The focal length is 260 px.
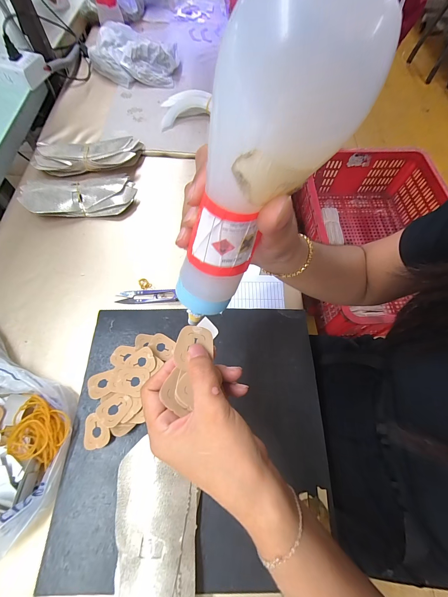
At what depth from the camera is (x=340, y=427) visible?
1.192 feet

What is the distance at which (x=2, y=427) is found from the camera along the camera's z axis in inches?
12.42

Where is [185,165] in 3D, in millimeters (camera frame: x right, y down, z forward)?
(-81, -278, 545)

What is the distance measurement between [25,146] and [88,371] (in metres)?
0.97

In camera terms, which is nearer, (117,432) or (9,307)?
(117,432)

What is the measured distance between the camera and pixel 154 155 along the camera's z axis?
0.55 meters

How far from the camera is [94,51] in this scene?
0.62m

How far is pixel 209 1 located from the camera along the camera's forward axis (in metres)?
0.85

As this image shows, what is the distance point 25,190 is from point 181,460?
523 mm

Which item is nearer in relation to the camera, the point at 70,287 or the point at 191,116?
the point at 70,287

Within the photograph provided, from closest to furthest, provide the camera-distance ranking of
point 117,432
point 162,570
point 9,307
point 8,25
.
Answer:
1. point 162,570
2. point 117,432
3. point 9,307
4. point 8,25

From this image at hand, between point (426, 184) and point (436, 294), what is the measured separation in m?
0.88

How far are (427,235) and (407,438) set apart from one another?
0.19 meters

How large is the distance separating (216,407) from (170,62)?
0.80 metres

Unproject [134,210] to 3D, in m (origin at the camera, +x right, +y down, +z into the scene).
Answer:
(-0.168, -0.165, 0.487)

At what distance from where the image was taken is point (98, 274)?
429 millimetres

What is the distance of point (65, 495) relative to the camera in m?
0.28

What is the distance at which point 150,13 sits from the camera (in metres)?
0.78

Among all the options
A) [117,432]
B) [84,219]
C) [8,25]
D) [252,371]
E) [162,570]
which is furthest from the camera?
[8,25]

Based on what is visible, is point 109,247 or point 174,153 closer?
point 109,247

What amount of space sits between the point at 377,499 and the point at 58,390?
419 millimetres

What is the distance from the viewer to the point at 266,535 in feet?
0.55

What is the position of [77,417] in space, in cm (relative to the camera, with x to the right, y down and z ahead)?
(-18.0, 14.7, 32.0)
